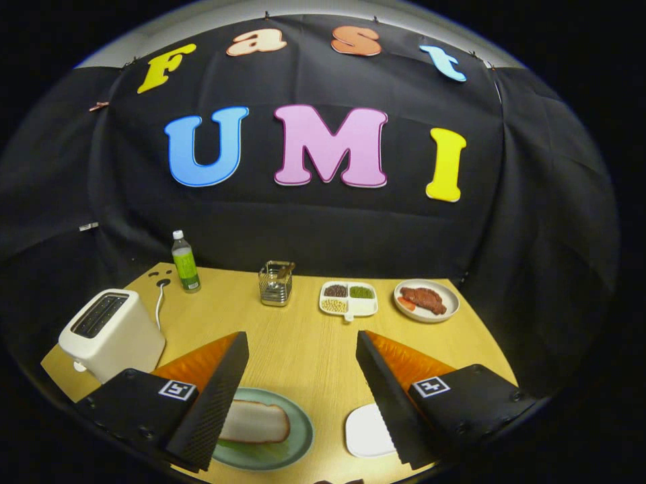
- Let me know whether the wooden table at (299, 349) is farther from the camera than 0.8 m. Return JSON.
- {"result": false}
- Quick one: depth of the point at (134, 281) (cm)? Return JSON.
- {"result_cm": 58.2}
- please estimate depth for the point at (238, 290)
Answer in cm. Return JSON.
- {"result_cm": 62.1}
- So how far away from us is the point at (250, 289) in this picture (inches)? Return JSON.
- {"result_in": 24.9}
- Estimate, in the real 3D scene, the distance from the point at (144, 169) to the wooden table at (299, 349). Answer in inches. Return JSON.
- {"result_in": 35.7}
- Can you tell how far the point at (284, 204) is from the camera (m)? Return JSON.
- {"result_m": 0.681}
